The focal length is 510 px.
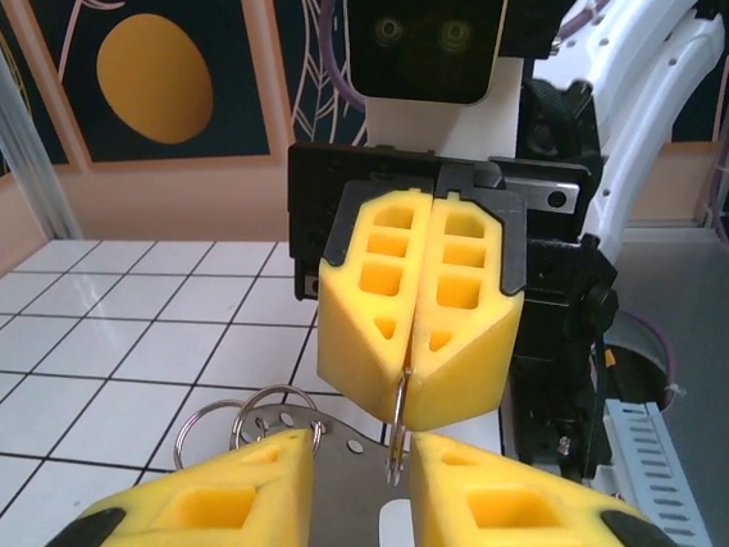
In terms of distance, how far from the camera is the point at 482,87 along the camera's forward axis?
0.148 m

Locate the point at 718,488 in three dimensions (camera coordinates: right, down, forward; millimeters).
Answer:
(260, 158, 375)

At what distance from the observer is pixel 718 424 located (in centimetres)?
42.2

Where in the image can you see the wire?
(396, 425)

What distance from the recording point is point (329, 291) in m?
0.122

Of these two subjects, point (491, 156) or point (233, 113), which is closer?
point (491, 156)

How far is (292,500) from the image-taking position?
2.75 inches

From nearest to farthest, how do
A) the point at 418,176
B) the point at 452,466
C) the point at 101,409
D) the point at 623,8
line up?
the point at 452,466
the point at 418,176
the point at 623,8
the point at 101,409

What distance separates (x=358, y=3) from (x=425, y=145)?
5.5cm

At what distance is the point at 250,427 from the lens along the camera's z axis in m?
0.450

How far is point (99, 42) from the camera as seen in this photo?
27.52 inches

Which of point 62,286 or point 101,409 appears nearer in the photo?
point 101,409

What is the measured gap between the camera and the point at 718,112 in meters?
0.620

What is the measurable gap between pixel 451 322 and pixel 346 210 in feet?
0.153

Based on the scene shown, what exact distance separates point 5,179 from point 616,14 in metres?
0.864

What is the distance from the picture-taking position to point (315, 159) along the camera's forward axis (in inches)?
6.59

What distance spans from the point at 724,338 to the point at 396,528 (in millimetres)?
378

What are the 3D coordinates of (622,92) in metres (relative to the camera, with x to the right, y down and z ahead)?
(0.164, -0.115, 0.324)
